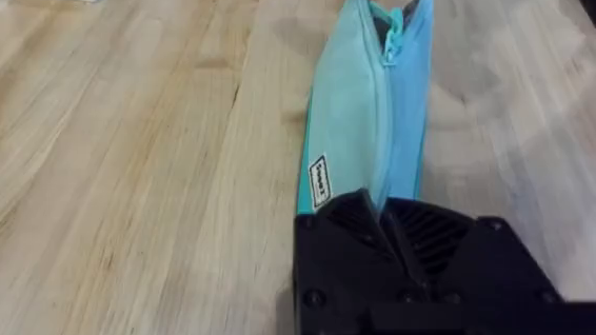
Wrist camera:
Input: Camera-to-point at (234, 154) range?
Output: The depth is 314 mm.
Input: how far is the point at (130, 116) from the point at (15, 273) in real life
Output: They're about 147 mm apart.
Input: Which lies at a shorter distance from the camera: the point at (200, 127) or the point at (238, 295)?
Output: the point at (238, 295)
Input: The point at (329, 253) is how far from the camera?
Output: I'd estimate 128 mm.
Input: So how far away from us is the point at (157, 215) in this picture?
Output: Estimated at 280 mm.
Input: For this image, determine the depth of the point at (15, 273).
Output: About 251 mm.
